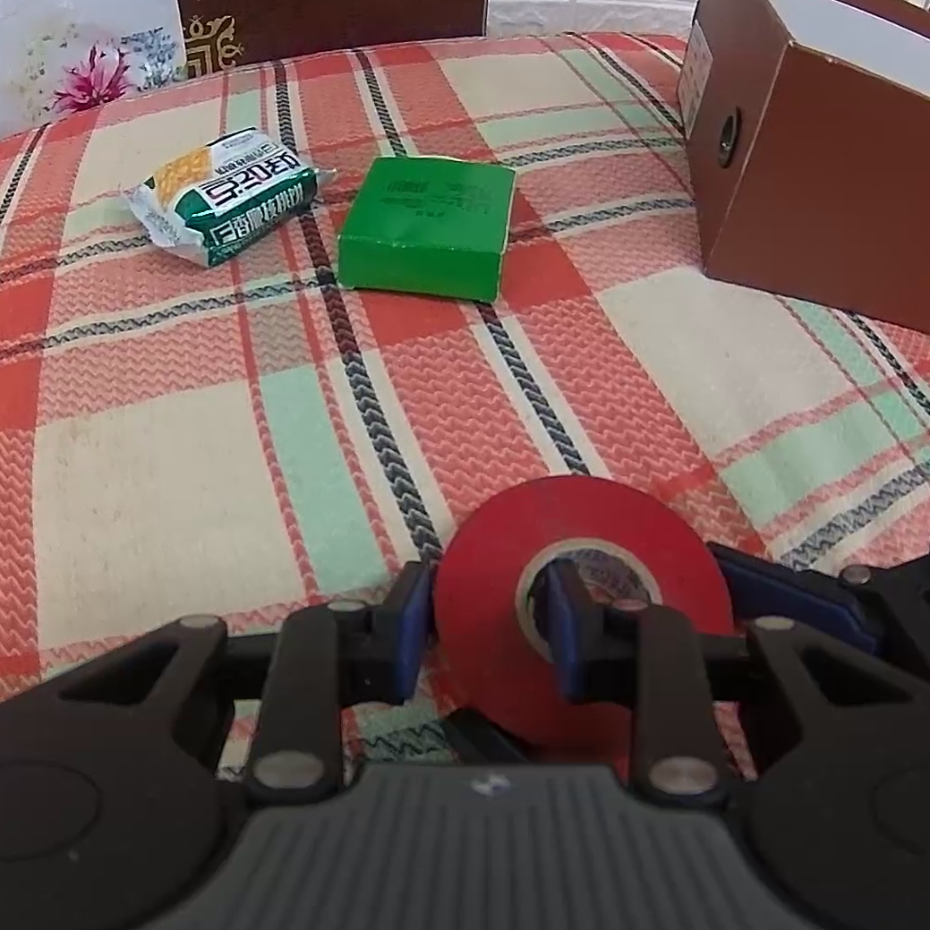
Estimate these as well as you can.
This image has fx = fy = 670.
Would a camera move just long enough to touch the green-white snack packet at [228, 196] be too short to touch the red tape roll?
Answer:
No.
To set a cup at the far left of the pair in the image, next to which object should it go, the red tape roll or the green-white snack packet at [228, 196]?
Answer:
The green-white snack packet.
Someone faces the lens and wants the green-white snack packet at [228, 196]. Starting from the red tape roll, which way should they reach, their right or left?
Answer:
Right.
